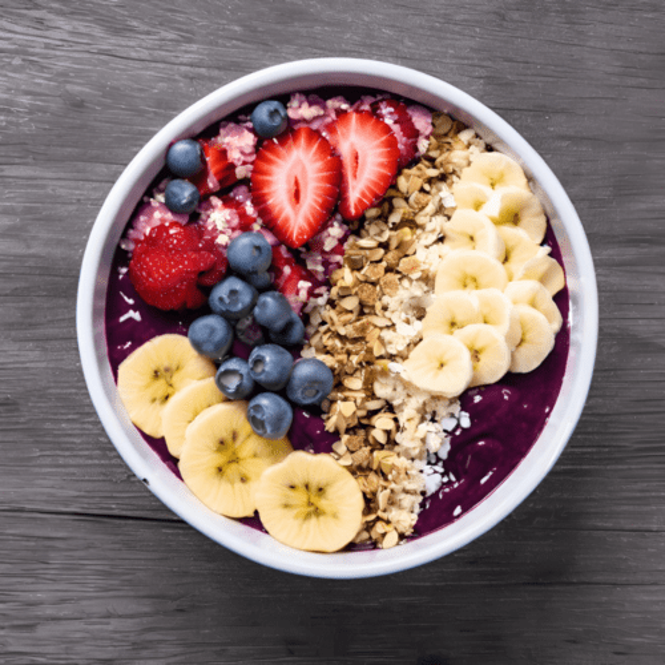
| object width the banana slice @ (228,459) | 3.4 cm |
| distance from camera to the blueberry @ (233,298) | 26.3 cm |
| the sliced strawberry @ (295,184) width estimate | 2.6 cm |
